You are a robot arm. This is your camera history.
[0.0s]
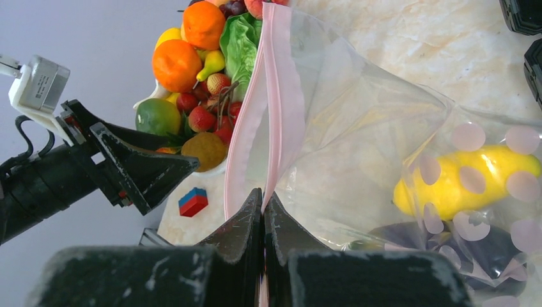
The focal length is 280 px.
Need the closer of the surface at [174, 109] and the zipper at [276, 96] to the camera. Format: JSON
{"value": "zipper at [276, 96]"}
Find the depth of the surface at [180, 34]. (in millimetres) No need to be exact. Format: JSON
{"value_mm": 509}
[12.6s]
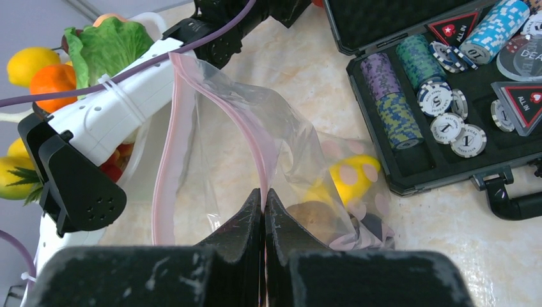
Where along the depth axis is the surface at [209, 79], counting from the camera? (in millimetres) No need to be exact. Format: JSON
{"value_mm": 171}
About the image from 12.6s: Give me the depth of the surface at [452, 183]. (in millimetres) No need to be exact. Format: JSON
{"value_mm": 337}
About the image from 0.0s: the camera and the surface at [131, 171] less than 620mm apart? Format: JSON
{"value": true}
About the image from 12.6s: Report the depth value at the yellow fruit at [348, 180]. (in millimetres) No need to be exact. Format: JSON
{"value_mm": 349}
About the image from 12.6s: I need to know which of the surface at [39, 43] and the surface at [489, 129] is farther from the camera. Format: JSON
{"value": "surface at [39, 43]"}
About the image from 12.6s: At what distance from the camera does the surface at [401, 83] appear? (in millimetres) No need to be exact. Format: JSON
{"value_mm": 366}
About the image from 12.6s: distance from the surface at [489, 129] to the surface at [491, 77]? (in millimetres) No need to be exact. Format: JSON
{"value_mm": 65}
